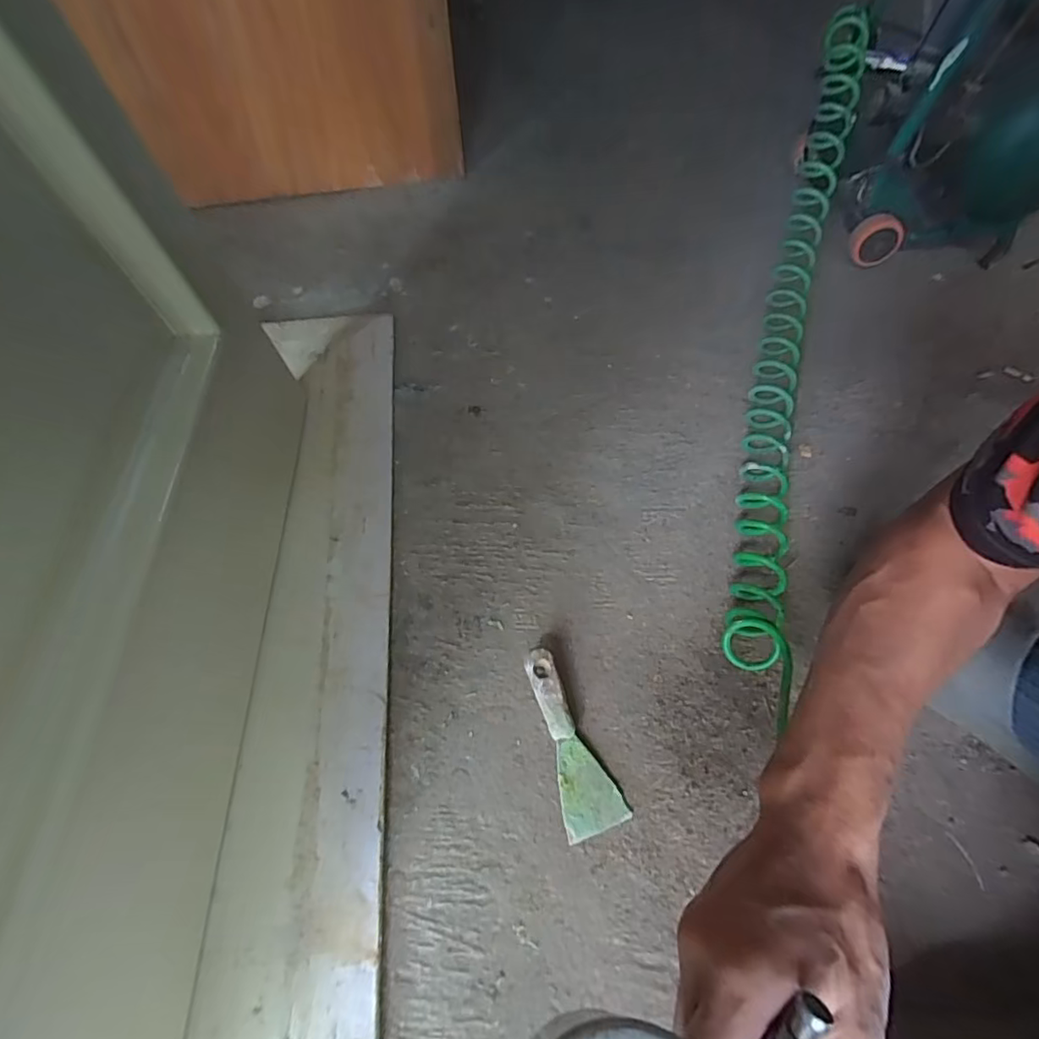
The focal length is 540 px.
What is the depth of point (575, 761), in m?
0.475
